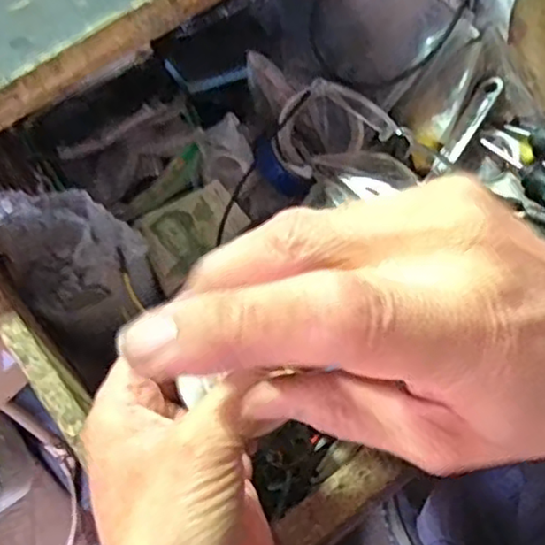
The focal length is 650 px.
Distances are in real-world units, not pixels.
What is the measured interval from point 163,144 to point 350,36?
6.05 inches

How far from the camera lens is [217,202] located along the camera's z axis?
463mm

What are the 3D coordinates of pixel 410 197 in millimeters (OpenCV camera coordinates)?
(44, -23, 208)

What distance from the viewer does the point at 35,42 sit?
1.009ft

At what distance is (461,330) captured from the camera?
15.9 centimetres

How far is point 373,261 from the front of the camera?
18.2 centimetres

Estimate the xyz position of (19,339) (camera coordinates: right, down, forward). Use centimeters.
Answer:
(-13.1, 3.5, 33.3)

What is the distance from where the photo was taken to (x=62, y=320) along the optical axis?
396 millimetres

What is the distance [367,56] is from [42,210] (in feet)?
0.805

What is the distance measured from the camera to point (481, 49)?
0.458 m

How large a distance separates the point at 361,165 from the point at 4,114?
0.758 ft

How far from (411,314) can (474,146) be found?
13.77 inches

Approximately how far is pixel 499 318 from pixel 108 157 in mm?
331

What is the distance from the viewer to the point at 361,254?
18.2cm

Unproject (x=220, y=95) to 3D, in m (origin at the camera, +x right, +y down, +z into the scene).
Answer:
(-0.037, -0.125, 0.473)

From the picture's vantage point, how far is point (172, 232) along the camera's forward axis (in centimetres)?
44.9

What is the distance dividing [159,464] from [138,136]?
0.260m

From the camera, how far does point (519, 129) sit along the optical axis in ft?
1.541
